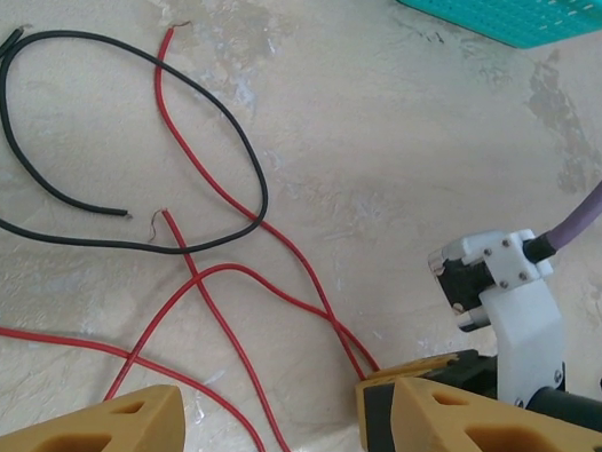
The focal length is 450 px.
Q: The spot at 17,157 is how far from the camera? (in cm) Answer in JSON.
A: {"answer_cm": 19.6}
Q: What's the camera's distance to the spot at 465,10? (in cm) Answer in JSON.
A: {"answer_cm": 38.1}
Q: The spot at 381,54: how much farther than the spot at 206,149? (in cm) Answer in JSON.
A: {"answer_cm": 10.1}
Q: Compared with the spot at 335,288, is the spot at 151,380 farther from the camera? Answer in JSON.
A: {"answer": false}
